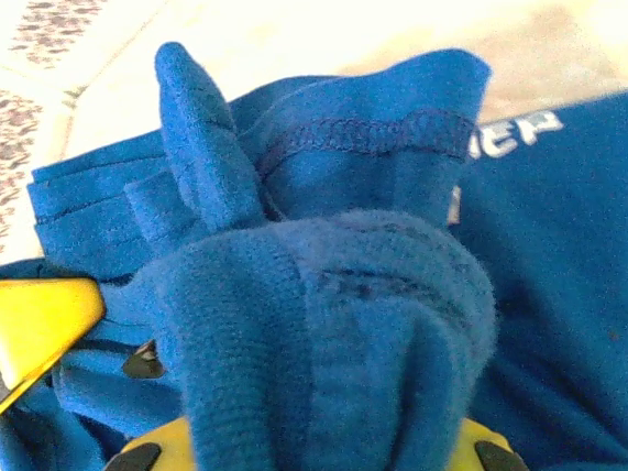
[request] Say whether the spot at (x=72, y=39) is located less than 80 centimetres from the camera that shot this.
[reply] yes
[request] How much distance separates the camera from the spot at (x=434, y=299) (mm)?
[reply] approx. 67 millimetres
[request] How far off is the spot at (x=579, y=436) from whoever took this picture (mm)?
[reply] approx. 111 millimetres
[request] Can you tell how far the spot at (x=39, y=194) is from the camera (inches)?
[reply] approx. 6.3 inches
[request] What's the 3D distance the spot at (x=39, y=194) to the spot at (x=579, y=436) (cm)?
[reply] approx. 19.0 centimetres
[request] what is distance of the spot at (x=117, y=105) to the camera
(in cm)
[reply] approx. 52.5 centimetres
